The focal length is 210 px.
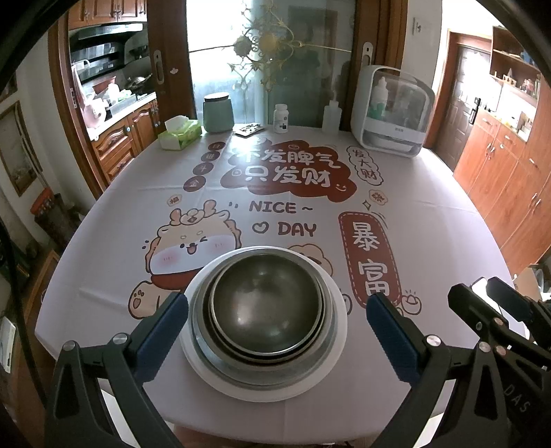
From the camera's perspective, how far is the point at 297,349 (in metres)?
0.175

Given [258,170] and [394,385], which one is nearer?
[394,385]

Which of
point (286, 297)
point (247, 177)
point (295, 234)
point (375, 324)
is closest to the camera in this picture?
point (375, 324)

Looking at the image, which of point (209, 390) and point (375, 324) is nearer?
point (375, 324)

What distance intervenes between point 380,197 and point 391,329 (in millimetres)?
455

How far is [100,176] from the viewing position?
1014 millimetres

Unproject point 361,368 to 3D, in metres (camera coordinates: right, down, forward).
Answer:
(0.114, 0.190, 0.220)

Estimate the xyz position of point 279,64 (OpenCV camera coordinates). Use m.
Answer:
(0.014, -0.579, 0.618)

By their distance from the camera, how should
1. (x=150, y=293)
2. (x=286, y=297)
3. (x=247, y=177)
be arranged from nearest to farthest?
(x=286, y=297) → (x=150, y=293) → (x=247, y=177)

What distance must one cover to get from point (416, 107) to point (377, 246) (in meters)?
0.528

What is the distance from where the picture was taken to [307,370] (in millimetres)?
202

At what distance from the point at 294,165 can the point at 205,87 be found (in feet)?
1.742

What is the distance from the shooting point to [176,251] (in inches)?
13.67

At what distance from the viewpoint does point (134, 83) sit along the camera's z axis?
1316 millimetres

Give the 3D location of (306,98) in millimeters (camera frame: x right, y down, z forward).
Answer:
(115, -475, 704)

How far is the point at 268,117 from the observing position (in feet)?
2.552

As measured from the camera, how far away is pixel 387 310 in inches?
3.28

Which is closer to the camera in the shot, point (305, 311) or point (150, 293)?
point (305, 311)

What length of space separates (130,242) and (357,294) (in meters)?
0.427

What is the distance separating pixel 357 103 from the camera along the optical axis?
599 mm

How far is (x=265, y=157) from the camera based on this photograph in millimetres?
573

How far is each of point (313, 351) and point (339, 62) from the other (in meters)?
0.841

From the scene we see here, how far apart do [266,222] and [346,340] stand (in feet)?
0.815
